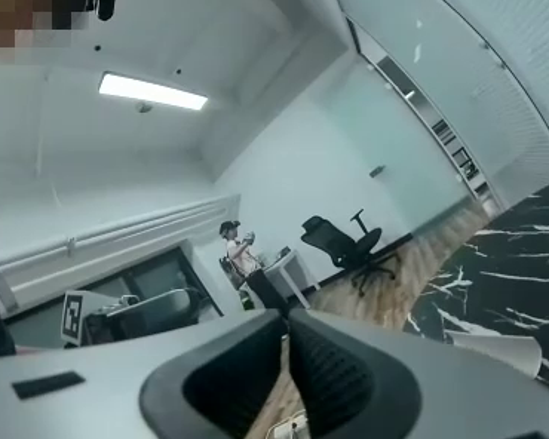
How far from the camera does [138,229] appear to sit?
2236mm

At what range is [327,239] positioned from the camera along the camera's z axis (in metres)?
2.69

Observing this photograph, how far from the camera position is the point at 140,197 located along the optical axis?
2771 millimetres

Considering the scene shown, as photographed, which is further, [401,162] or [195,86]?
[195,86]

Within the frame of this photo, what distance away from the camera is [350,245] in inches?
106.39

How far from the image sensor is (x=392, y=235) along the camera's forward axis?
269.2 centimetres

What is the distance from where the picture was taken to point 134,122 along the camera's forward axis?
2.56 m

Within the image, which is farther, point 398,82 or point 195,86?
point 195,86

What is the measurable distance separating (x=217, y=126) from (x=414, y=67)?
3.22 metres

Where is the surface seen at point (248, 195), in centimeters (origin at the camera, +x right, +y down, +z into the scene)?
(-42.8, -40.0, 363.9)

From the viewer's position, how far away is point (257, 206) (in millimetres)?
3599

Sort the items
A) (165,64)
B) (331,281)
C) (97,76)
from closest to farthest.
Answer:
(97,76), (165,64), (331,281)

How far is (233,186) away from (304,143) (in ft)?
4.77

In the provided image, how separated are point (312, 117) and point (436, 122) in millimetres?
1618

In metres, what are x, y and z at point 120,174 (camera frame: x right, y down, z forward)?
(-2.100, -0.580, 2.676)

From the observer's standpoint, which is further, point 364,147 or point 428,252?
point 364,147

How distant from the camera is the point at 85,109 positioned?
190.1 cm

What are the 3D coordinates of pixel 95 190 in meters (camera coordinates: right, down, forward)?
(-2.200, -0.313, 2.324)

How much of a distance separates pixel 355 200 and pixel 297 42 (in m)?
2.48

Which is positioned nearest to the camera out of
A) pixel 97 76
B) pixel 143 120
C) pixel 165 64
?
pixel 97 76

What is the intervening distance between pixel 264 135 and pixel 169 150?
1696mm

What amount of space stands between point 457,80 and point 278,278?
10.899 ft

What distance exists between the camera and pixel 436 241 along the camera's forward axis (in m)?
2.11
